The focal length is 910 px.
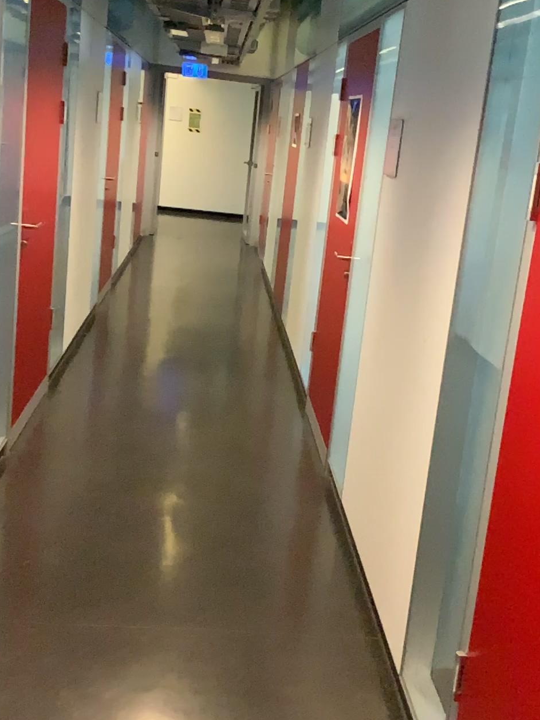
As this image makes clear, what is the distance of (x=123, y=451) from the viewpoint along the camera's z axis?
445cm

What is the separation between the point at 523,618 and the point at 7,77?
262 centimetres

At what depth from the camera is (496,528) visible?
80.5 inches

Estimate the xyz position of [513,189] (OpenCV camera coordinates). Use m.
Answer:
(0.64, -0.45, 2.36)

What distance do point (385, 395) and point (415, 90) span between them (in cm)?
108

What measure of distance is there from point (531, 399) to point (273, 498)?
232 centimetres

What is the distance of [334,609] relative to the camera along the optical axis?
3.22 meters

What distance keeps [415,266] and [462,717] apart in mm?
1550

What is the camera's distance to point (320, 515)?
3.96m

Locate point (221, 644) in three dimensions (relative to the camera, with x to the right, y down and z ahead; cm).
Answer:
(-15, 90, 295)

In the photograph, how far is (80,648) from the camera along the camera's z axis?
285cm

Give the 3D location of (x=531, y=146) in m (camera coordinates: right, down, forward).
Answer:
(0.66, -0.54, 2.25)

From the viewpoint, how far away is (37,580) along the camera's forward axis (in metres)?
3.22

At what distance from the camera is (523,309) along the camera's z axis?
1.94m

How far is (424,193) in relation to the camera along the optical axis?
3059mm

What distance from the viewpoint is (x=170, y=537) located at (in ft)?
11.9
